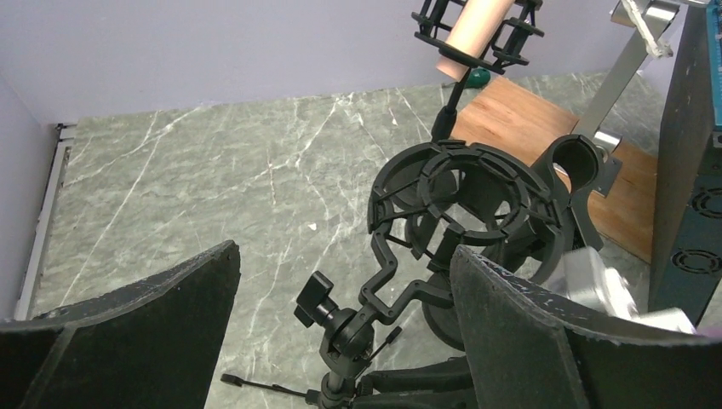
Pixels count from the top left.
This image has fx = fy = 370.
depth check: the point at (x=170, y=371) vs the point at (x=169, y=198), which is farther
Format: JSON
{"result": "point at (x=169, y=198)"}
depth check: the point at (x=150, y=284) vs the point at (x=281, y=324), which is farther
Format: JSON
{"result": "point at (x=281, y=324)"}
depth check: the point at (x=134, y=63) vs the point at (x=470, y=120), which is farther
Format: JSON
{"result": "point at (x=470, y=120)"}
what depth is the point at (x=266, y=375) at
Answer in cm. Format: JSON
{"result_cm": 39.2}
Based on this photo, what's the distance between the point at (x=170, y=371) and the point at (x=150, y=284) in cm? Format: JSON
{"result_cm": 2.3}
